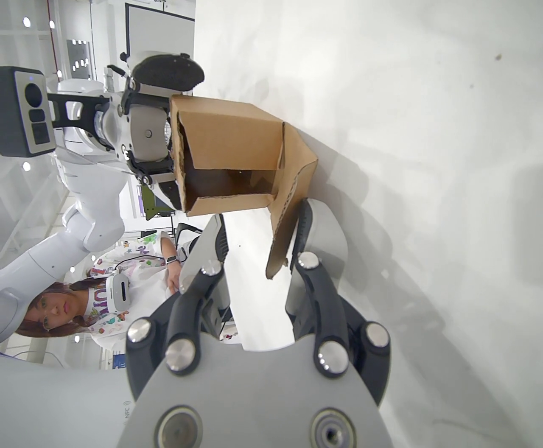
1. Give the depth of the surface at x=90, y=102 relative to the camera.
22 centimetres
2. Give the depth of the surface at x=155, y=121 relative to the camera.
21 centimetres
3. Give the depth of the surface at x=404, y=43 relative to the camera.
8 centimetres
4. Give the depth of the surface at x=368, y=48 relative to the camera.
9 centimetres
